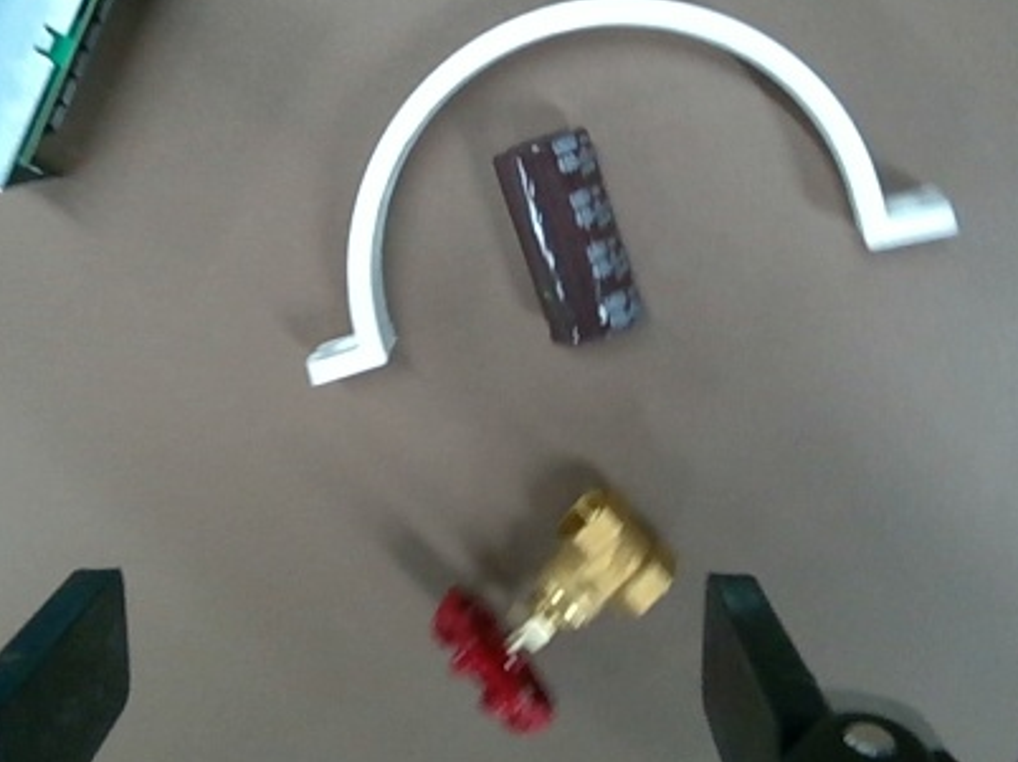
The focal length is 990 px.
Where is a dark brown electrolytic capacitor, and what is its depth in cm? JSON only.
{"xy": [550, 175], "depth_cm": 28.4}
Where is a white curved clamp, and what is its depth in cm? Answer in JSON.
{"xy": [905, 218], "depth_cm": 28.0}
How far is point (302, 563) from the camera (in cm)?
34.7
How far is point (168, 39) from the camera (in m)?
0.315
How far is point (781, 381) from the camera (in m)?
0.317
